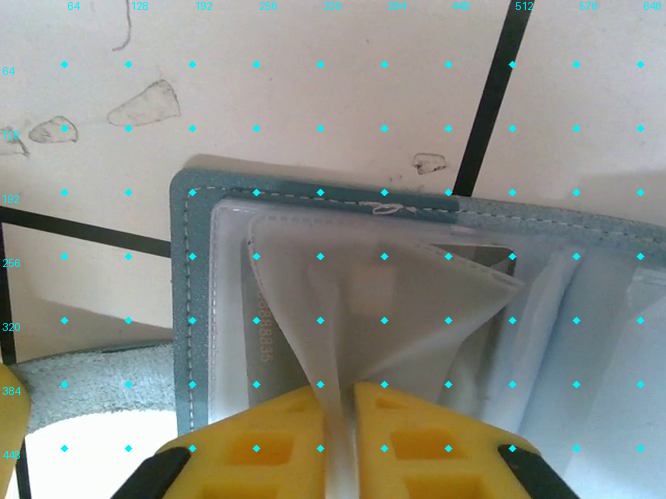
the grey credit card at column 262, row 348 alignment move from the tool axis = Left 2 centimetres, then up 1 centimetre
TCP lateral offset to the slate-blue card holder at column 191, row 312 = Left 3 centimetres
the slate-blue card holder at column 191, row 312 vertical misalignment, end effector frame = Up 2 centimetres
